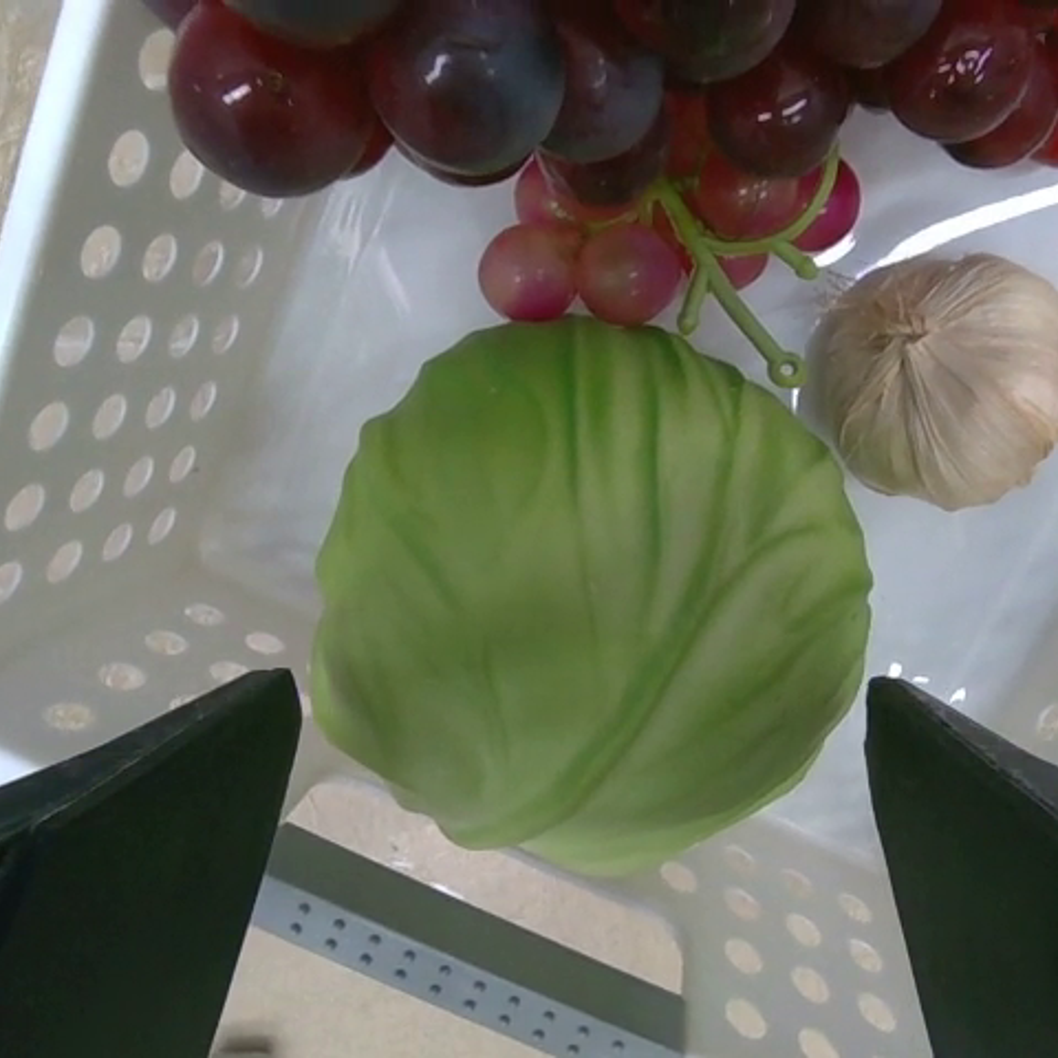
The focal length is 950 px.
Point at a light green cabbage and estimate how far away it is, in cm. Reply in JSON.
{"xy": [596, 607], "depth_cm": 13.8}
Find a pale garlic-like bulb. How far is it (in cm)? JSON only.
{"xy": [948, 375], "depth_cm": 16.7}
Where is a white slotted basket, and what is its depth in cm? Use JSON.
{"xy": [76, 441], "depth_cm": 16.1}
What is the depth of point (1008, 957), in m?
0.09
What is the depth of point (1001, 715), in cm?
22.3
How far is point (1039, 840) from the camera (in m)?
0.09
